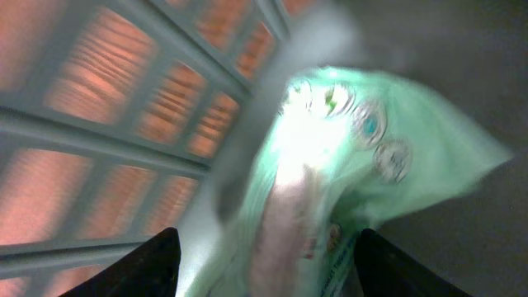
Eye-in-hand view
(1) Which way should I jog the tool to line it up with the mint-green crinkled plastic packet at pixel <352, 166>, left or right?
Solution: right
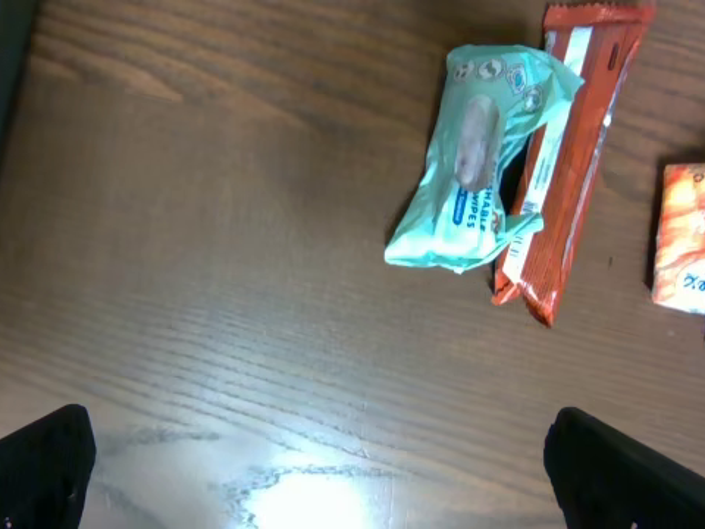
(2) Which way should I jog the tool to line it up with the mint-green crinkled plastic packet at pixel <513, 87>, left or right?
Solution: right
